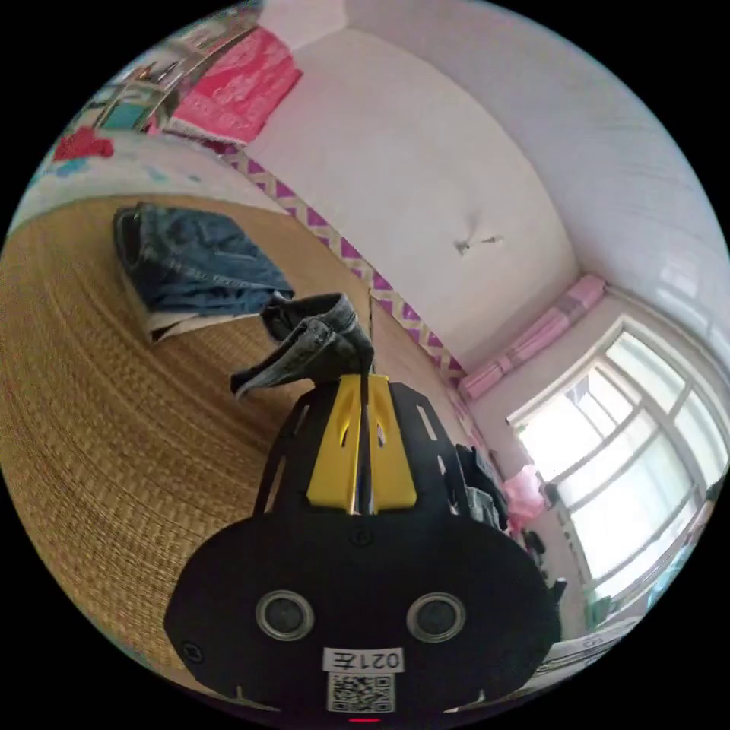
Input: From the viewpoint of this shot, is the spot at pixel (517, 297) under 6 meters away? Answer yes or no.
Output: Yes.
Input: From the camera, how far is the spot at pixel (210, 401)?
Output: Roughly 0.33 meters.
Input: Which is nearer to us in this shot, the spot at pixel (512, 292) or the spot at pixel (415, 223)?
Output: The spot at pixel (415, 223).
